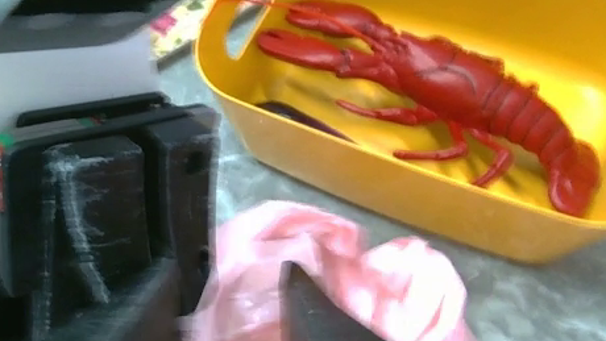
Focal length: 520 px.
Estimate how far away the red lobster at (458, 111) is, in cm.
39.6
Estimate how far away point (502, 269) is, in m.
0.39
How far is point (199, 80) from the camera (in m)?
0.49
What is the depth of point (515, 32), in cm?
42.2
